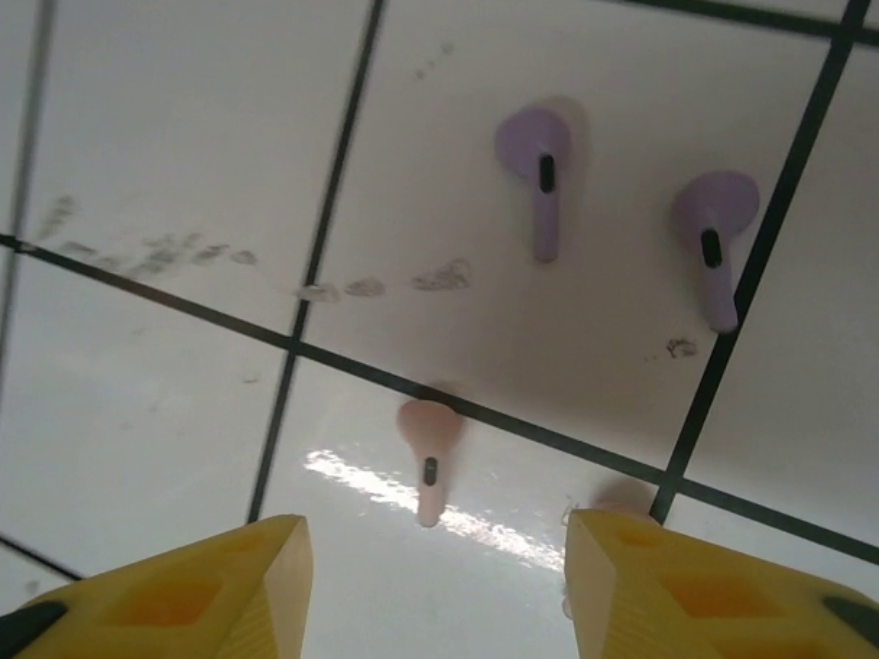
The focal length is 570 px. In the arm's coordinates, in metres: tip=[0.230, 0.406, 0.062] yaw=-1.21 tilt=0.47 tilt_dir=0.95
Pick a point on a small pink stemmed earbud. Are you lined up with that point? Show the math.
Small pink stemmed earbud: at (428, 463)
Going straight down, the gripper lands at: (491, 452)
Gap right in the image ≈ -0.013 m
Gap up in the image ≈ 0.000 m
Image right, in the arm's axes = (cos(yaw), sin(yaw)) = (cos(-1.21), sin(-1.21)) = (0.353, -0.936)
Image up, in the arm's axes = (-sin(yaw), cos(yaw)) = (0.936, 0.353)
Move = gap right × image right + gap up × image up = -0.013 × (0.353, -0.936) + 0.000 × (0.936, 0.353) = (-0.005, 0.012) m
Target = tip + move = (0.230, 0.406) + (-0.005, 0.012) = (0.225, 0.418) m
Distance to move = √((-0.005)² + 0.012²) = 0.013 m
Lined up (within 0.02 m)? 0.013 < 0.02, so yes
